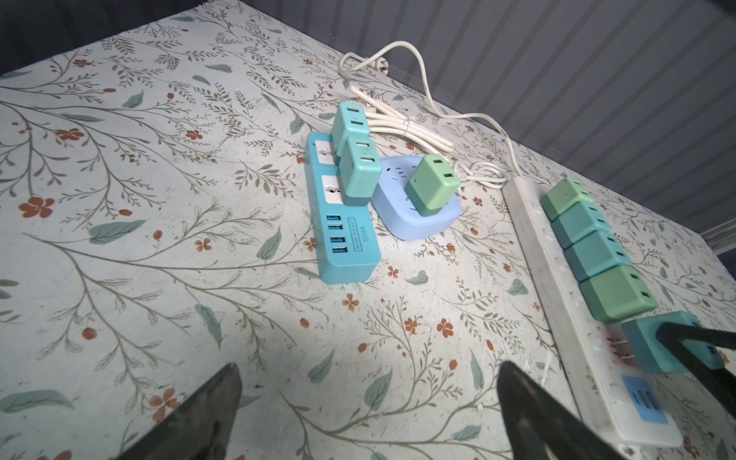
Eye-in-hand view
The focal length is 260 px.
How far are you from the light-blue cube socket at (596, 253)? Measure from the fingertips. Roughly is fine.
32 centimeters
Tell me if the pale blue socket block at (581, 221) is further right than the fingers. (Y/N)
Y
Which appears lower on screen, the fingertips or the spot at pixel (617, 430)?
the spot at pixel (617, 430)
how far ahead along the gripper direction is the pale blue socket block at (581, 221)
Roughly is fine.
22 centimeters
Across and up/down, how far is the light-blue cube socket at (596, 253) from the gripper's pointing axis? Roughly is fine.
25 centimeters to the right, then 6 centimeters down
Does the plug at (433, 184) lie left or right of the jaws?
right
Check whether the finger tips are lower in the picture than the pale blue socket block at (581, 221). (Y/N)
Y
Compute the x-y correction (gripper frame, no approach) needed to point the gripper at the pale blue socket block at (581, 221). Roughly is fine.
26 centimeters to the right, then 4 centimeters down
